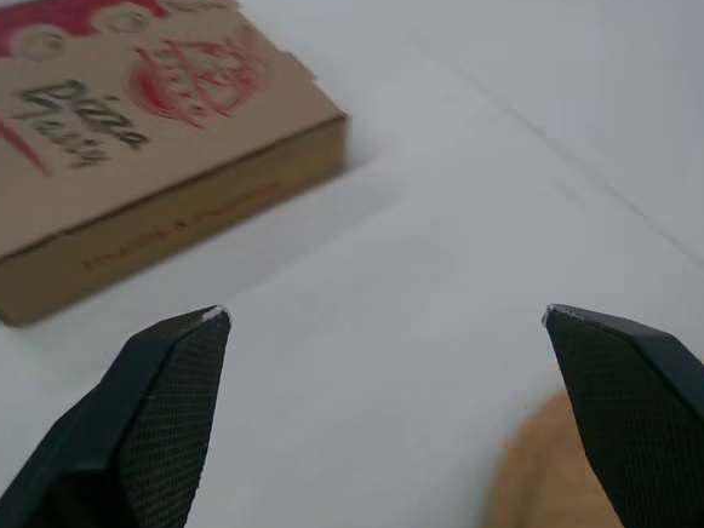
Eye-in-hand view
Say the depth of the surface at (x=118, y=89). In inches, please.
About 9.9 inches.
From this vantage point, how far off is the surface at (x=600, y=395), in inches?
About 3.2 inches.
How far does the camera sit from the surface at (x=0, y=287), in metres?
About 0.196 metres.
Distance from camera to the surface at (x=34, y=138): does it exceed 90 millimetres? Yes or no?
Yes.
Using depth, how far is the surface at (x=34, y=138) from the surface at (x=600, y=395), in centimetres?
About 25.7 centimetres.
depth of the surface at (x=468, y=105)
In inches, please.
About 13.1 inches.
